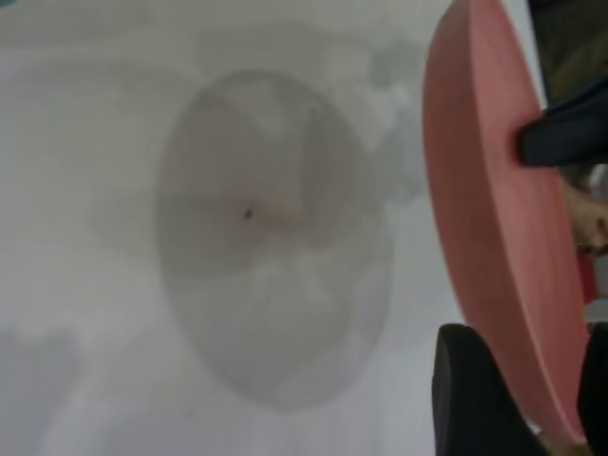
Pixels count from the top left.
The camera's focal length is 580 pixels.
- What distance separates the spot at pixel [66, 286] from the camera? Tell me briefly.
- Depth: 10.0 inches.
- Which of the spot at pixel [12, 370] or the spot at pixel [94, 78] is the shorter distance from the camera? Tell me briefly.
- The spot at pixel [12, 370].
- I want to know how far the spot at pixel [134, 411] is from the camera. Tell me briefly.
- About 10.6 inches from the camera.
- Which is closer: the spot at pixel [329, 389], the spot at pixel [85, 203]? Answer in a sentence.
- The spot at pixel [85, 203] is closer.
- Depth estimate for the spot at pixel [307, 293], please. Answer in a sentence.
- The depth is 14.3 inches.
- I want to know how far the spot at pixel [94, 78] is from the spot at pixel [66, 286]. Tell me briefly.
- Approximately 3.9 inches.
